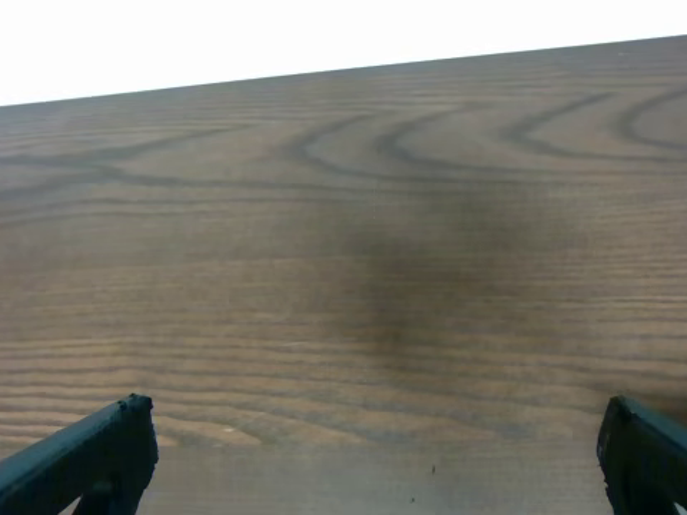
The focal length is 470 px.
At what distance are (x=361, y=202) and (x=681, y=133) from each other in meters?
0.275

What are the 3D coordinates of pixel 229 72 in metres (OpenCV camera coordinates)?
(-0.115, -0.188, 0.478)

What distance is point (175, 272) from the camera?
0.396 m

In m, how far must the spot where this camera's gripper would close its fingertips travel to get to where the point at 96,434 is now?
0.049

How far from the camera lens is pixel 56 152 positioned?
48.5 centimetres

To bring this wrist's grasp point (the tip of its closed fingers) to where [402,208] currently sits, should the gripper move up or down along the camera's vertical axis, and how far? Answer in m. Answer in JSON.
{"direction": "up", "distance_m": 0.075}

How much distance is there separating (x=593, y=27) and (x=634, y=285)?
0.248 m

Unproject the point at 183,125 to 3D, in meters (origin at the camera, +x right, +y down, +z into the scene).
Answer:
(-0.159, -0.132, 0.473)

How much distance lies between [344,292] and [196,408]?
136mm

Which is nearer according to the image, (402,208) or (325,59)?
(402,208)

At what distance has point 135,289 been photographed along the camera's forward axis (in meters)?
0.395

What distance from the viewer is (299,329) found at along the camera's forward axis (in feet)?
1.159

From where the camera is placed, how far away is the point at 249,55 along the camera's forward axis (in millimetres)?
459

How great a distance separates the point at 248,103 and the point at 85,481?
0.439 meters

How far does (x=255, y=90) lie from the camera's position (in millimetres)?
476

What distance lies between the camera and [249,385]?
341 mm

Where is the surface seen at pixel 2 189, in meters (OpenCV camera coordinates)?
(-0.336, -0.067, 0.475)

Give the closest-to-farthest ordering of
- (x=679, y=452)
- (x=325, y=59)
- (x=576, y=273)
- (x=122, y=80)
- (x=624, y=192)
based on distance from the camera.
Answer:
(x=679, y=452), (x=576, y=273), (x=624, y=192), (x=325, y=59), (x=122, y=80)

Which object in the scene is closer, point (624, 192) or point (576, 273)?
point (576, 273)

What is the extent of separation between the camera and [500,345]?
0.321 meters

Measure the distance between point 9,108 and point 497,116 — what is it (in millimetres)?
522

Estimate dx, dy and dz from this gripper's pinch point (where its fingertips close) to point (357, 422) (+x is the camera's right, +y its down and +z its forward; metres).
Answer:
(0.005, 0.079, 0.221)

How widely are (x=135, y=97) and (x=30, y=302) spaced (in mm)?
232

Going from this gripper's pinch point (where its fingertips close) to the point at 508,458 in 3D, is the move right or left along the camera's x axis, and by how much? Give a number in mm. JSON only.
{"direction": "right", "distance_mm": 101}

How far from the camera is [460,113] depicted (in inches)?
16.48

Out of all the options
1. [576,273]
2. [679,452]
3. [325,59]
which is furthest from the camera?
[325,59]
